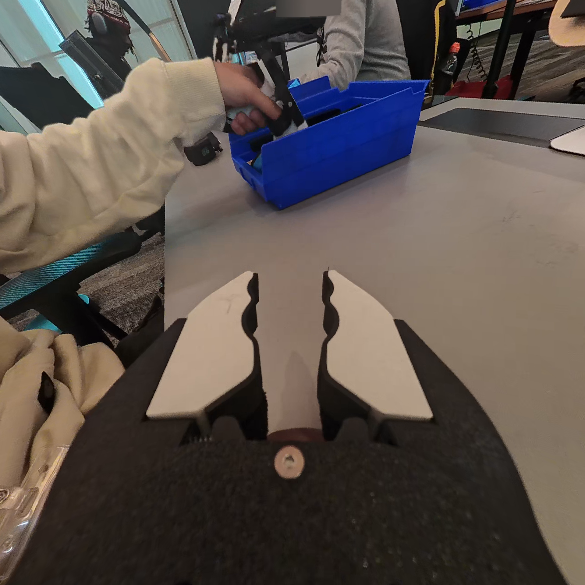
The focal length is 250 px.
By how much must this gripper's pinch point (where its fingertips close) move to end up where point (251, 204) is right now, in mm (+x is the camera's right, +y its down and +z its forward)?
(-74, -152, 306)

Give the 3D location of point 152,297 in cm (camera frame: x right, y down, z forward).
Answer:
(-84.2, 2.8, 147.4)

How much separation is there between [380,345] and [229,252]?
307mm

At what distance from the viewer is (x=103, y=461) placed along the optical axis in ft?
0.172

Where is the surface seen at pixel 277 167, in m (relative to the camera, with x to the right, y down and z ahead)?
(-0.022, -0.182, 0.358)

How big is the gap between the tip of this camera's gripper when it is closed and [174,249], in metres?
0.323

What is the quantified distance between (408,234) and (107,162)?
15.67 inches

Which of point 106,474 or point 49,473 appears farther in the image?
point 49,473

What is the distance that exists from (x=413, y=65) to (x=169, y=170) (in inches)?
52.59

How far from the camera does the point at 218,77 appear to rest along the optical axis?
0.324m

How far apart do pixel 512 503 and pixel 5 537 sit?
28.3 cm

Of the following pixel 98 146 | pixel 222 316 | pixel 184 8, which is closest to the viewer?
pixel 222 316

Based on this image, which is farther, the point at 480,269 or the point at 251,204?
the point at 251,204

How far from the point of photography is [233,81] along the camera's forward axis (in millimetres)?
329

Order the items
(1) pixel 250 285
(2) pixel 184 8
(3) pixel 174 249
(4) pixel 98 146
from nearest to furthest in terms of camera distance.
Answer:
(1) pixel 250 285, (4) pixel 98 146, (3) pixel 174 249, (2) pixel 184 8

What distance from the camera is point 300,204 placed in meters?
0.407

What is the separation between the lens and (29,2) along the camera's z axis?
10.009 ft

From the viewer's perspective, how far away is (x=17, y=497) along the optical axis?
17.3 cm

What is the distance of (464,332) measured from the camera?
195mm

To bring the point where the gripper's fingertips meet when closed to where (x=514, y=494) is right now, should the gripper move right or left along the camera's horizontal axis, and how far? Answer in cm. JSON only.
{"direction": "right", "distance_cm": 4.4}

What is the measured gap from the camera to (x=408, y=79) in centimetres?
107.8

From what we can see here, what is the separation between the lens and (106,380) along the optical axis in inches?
10.65

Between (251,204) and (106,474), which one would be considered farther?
(251,204)

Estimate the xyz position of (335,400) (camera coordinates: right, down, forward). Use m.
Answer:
(0.012, 0.031, 0.071)

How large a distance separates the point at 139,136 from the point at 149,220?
2.880ft

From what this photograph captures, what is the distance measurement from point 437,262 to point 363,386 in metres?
0.231

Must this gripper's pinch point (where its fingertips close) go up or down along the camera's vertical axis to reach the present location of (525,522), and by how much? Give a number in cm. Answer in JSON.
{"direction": "down", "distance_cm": 5.2}
